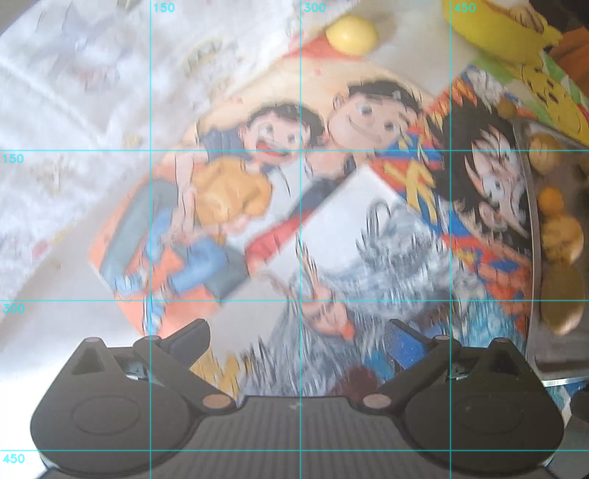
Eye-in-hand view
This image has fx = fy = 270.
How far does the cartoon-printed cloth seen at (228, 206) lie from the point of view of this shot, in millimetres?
approximately 224 mm
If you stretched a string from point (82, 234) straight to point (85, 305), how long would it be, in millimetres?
approximately 74 mm
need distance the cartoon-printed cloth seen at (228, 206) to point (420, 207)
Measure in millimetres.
approximately 161 mm
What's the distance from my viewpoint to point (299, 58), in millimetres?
approximately 248 mm
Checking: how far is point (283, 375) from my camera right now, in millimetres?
approximately 189 mm
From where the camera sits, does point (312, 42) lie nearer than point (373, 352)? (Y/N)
N
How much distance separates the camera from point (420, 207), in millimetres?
approximately 209 mm
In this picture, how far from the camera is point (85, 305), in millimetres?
approximately 218 mm
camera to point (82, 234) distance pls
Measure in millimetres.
approximately 213 mm
